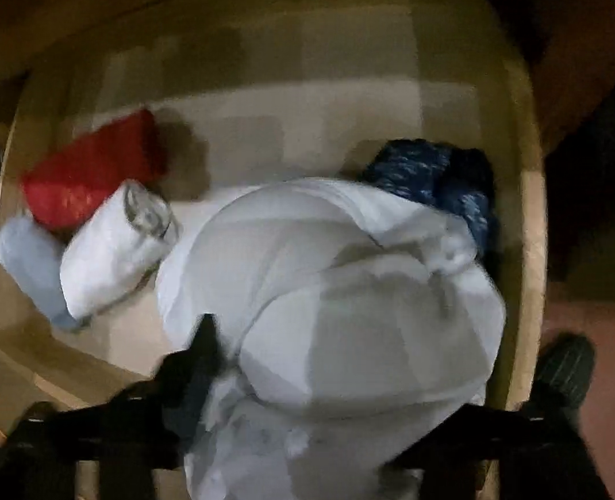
Prompt: Locate the open wooden drawer and estimate the distance from the camera (centimetres).
Response: (531, 234), 11.7 cm

Prompt: For this image, determine the depth of point (69, 321).
Response: That's 23.0 cm.

Prompt: Distance of the white roll from the lens?
Response: Close to 19.3 cm.

Prompt: How far is point (418, 167) from where the picture was taken?
Response: The camera is 15.9 cm from point (418, 167).

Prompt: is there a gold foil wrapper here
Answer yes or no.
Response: no

